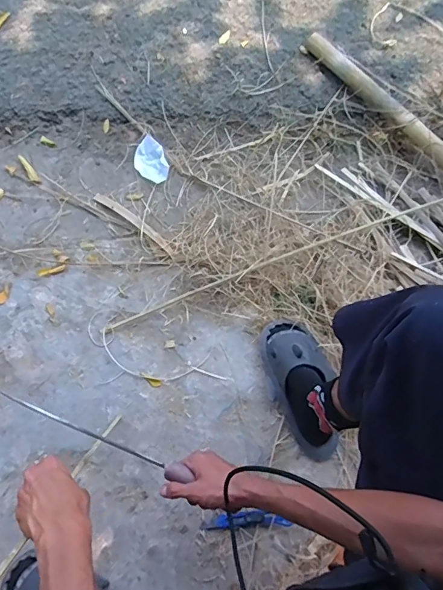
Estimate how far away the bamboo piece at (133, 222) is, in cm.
111.3
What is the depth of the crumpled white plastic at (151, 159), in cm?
118.7
